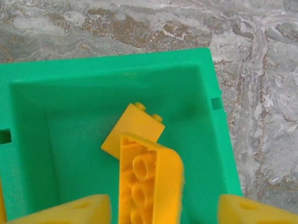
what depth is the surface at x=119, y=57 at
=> 0.127 metres
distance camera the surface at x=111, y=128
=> 0.195 metres
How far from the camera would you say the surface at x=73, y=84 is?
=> 0.133 metres
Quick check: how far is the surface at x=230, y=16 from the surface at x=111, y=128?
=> 0.168 metres
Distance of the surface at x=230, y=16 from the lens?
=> 0.240 metres
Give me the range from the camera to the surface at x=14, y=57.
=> 0.191 metres
